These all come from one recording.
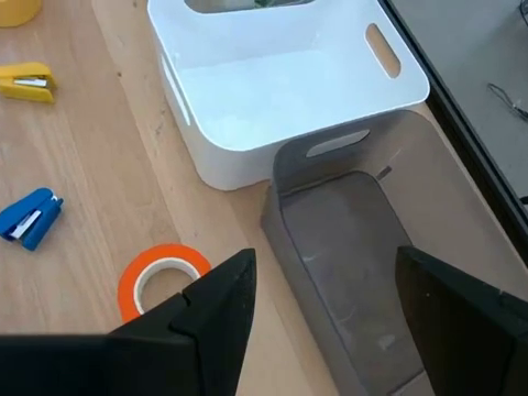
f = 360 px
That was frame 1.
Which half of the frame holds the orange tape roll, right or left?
left
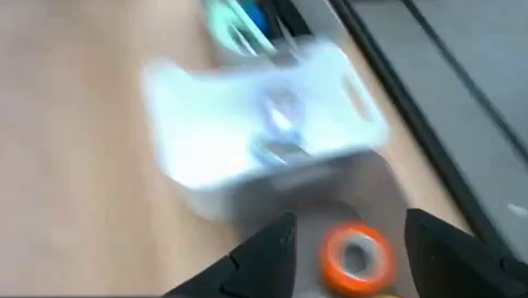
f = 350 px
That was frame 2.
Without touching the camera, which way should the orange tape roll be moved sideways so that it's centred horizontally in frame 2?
left
